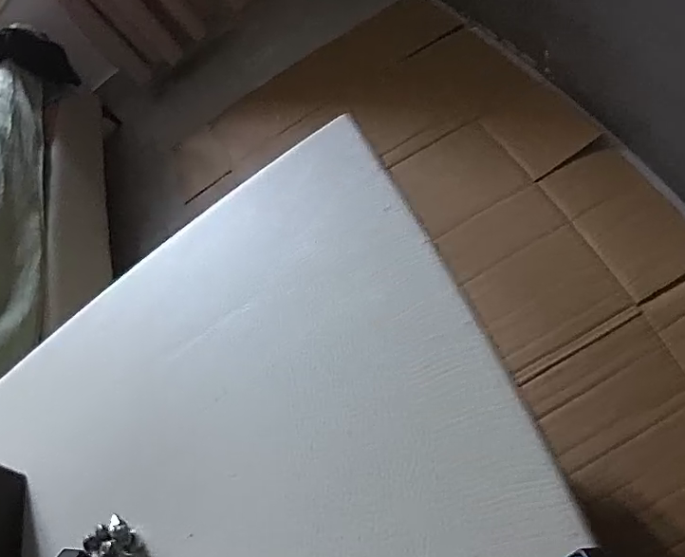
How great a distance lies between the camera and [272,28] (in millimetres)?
1429

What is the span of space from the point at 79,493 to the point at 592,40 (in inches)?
29.26

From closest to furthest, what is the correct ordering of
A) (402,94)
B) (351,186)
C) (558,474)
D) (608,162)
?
(558,474) → (351,186) → (608,162) → (402,94)

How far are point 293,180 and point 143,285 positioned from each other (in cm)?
10.6

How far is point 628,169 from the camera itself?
73.7 cm

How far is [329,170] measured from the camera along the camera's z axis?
0.972 feet

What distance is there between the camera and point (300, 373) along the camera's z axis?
0.783ft

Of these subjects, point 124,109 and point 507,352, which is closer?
point 507,352

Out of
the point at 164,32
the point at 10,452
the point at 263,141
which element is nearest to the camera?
the point at 10,452

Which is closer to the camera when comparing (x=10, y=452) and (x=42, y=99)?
(x=10, y=452)

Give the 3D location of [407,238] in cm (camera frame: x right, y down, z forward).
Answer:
(2.7, -1.7, 24.8)

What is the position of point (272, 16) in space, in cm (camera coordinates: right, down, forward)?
(-17.8, -71.5, 146.3)

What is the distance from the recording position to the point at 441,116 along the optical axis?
3.150ft

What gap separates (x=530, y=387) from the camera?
637 mm

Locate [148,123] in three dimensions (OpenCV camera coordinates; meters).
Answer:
(-0.505, -0.428, 1.467)

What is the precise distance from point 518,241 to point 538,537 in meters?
0.63

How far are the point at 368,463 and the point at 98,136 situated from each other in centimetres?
134.4

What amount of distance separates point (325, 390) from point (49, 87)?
1.28m

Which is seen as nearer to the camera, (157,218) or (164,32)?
(157,218)

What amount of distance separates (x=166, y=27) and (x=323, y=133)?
53.23 inches

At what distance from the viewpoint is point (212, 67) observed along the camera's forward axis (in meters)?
1.46

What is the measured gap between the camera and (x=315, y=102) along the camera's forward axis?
45.40 inches

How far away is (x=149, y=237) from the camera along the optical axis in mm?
1177
